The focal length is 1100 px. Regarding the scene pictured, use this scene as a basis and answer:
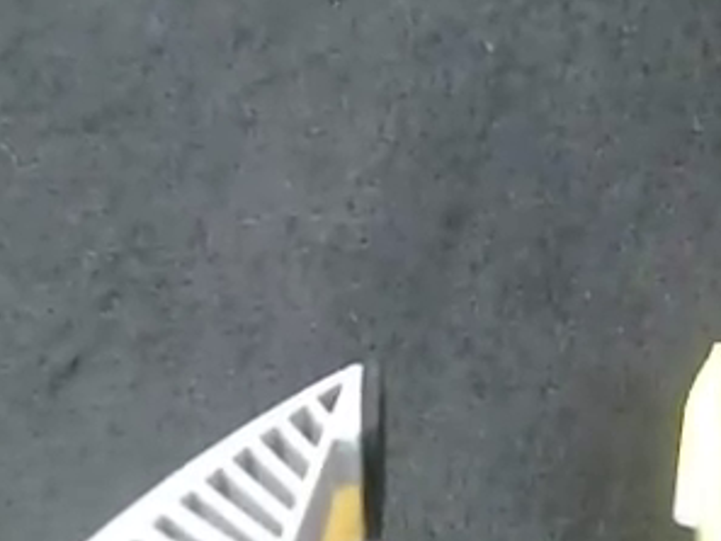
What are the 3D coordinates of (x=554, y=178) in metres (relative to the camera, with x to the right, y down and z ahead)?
(0.034, -0.016, 0.192)

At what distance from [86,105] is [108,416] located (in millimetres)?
57

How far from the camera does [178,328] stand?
193mm

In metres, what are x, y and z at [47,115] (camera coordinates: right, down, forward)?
(-0.057, -0.028, 0.205)

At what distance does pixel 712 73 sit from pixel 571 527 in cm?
8.4

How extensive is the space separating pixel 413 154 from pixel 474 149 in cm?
1.1

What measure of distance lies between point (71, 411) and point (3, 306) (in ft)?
0.07

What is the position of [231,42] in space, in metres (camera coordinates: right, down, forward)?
(-0.024, -0.042, 0.205)

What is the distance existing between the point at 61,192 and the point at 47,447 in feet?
0.15

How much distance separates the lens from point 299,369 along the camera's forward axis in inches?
7.43

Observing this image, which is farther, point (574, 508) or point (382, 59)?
point (382, 59)

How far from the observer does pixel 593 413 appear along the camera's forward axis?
18.2 centimetres

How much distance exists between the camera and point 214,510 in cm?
10.4

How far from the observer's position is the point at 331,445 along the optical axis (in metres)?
0.11

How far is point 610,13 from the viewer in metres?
0.20

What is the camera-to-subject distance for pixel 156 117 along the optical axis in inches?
7.98

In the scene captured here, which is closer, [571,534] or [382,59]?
[571,534]

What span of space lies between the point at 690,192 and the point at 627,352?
0.03 metres

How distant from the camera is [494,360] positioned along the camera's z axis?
186 millimetres

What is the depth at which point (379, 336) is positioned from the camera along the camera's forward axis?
7.43 inches
